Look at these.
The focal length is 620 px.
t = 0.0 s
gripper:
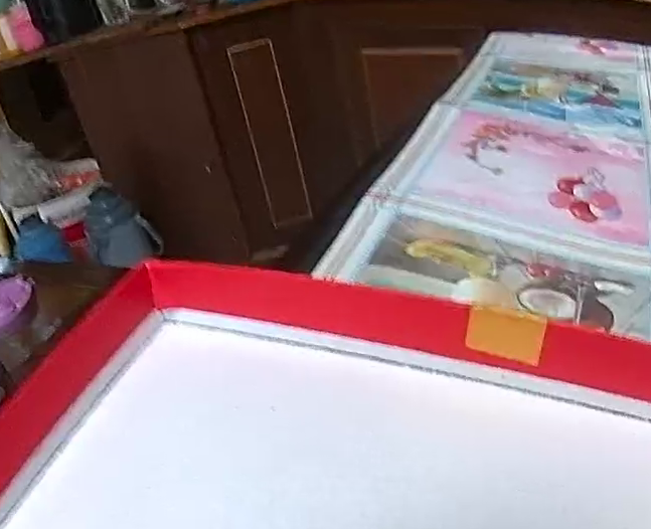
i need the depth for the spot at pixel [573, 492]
15.9 centimeters
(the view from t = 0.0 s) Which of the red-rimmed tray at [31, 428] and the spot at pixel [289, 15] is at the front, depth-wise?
the red-rimmed tray at [31, 428]
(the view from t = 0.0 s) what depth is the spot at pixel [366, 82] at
139.1 centimeters
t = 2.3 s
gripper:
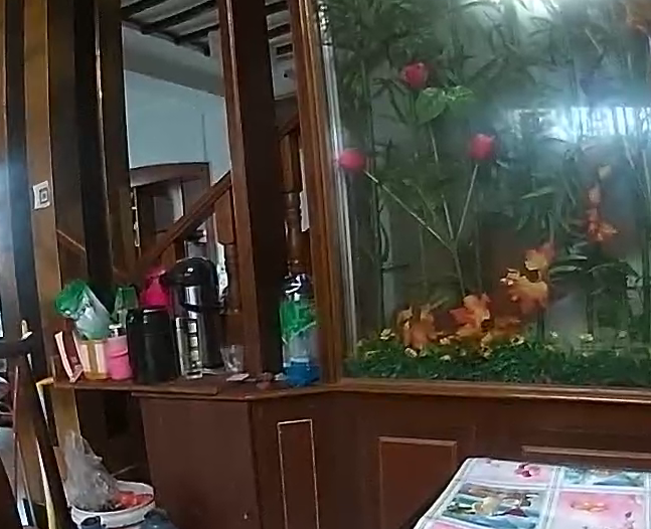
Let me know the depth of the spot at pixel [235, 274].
199.7 centimeters
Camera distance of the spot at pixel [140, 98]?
515.4 centimeters
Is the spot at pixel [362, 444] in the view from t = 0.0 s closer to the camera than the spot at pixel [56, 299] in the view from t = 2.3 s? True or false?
true
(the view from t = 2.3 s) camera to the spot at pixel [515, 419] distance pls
153.7 centimeters
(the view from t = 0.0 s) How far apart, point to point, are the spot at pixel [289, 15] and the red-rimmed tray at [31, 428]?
132.9 centimeters
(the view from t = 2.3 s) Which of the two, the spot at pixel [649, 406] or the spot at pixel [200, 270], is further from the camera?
the spot at pixel [200, 270]
